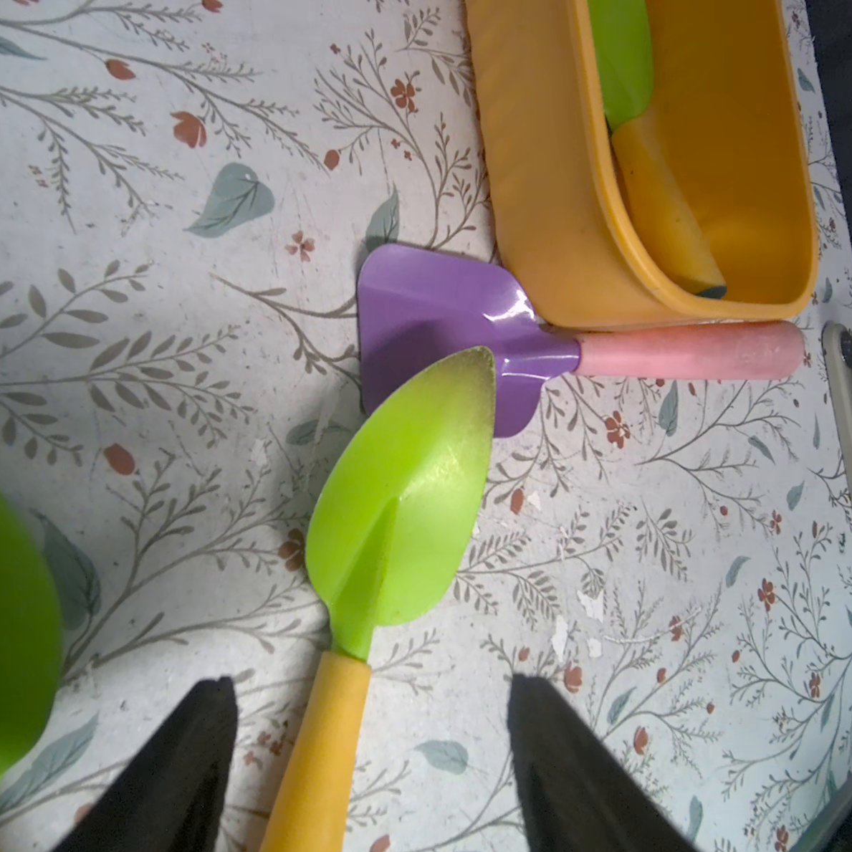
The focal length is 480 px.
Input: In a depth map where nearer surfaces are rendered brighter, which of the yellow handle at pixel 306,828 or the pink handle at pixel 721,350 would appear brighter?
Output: the yellow handle
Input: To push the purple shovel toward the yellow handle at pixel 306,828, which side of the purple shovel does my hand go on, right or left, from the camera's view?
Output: right
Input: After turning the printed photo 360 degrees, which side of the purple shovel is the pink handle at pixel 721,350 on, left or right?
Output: right
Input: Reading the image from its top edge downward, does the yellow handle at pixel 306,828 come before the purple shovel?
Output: no
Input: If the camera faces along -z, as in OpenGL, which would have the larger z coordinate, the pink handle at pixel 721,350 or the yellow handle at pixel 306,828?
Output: the yellow handle
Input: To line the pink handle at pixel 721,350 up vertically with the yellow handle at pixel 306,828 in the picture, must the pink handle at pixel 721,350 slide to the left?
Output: yes
